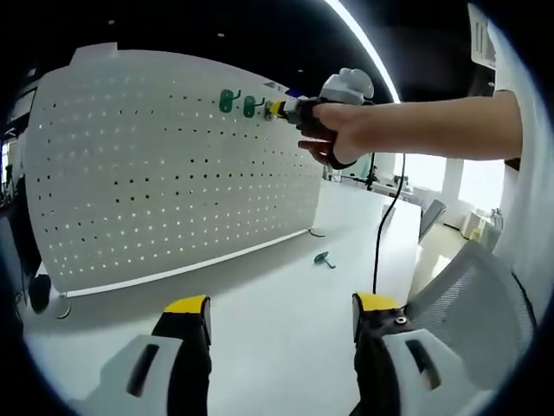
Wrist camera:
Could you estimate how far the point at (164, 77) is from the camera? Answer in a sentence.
In camera coordinates, the point at (164, 77) has a depth of 17.8 cm.

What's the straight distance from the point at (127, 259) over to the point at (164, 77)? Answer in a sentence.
Measured point to point, the point at (127, 259) and the point at (164, 77) are 29.5 cm apart.

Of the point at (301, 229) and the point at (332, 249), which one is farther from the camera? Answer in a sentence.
Depth comparison of the point at (332, 249) and the point at (301, 229): the farther is the point at (301, 229).

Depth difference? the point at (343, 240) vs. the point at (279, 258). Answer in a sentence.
The difference in camera distance, the point at (343, 240) minus the point at (279, 258), is 13.6 cm.

